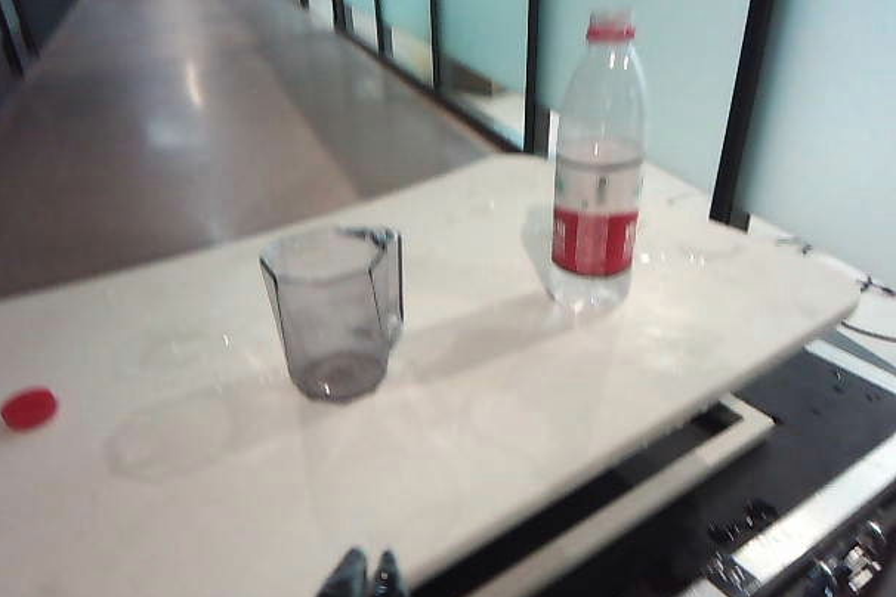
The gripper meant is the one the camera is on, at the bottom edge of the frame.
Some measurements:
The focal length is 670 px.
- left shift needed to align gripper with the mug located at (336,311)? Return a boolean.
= True
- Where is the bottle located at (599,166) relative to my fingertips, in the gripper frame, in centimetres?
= right by 12.2 / down by 6.4 / forward by 40.4
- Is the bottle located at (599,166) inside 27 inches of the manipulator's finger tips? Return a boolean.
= True
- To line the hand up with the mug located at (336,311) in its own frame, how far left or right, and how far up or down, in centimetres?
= left by 5.5 / down by 12.3
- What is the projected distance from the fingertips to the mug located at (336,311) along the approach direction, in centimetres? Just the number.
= 29.7
